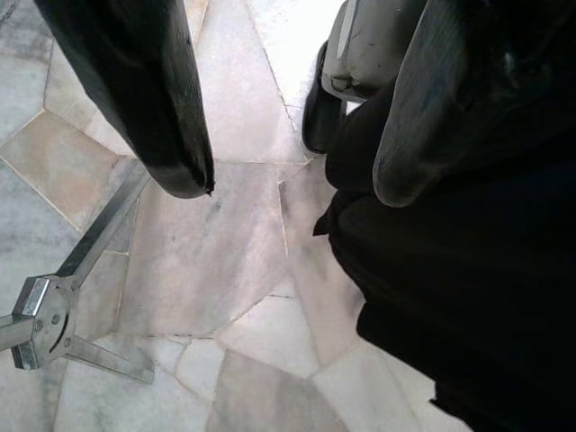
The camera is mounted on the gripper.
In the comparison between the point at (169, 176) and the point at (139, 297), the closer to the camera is the point at (169, 176).
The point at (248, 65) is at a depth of 610 millimetres.
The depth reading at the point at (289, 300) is 656 millimetres.
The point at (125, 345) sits 642 millimetres from the camera.
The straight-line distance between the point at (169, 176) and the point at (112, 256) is 621 millimetres.
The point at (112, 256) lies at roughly 628 millimetres from the camera.
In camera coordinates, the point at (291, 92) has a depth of 616 millimetres.
